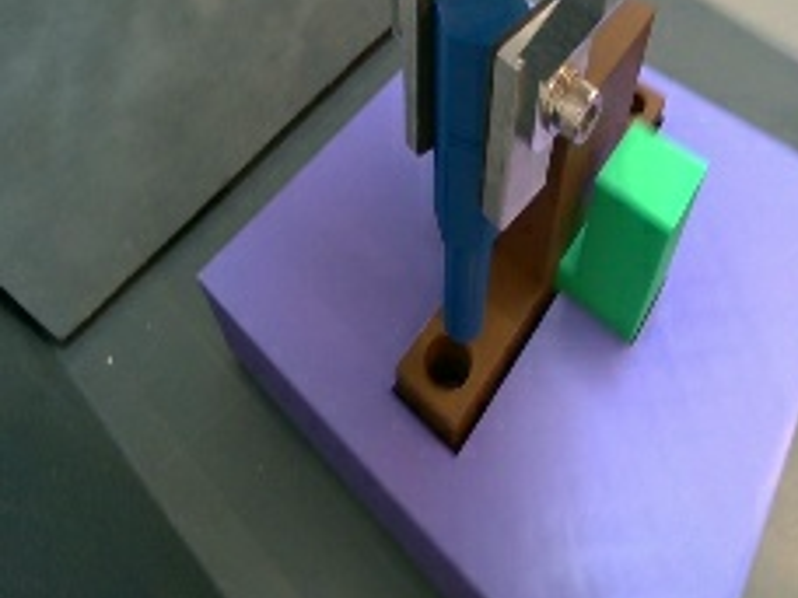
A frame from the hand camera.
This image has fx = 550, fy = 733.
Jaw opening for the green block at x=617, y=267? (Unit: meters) 0.031 m
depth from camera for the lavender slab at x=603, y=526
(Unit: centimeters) 19.5 cm
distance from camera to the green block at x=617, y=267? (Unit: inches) 8.3 in
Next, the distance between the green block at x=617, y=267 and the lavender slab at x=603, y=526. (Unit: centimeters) 7.2 cm
